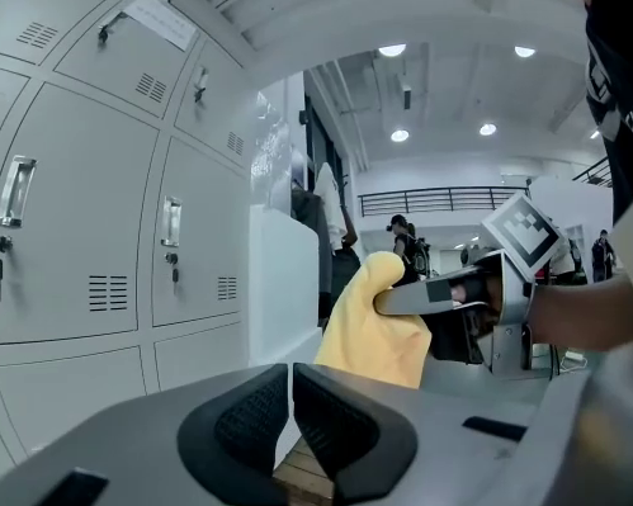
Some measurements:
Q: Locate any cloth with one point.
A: <373, 324>
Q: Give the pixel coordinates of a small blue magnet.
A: no small blue magnet in this image
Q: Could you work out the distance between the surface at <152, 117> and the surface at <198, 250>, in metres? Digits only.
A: 0.324
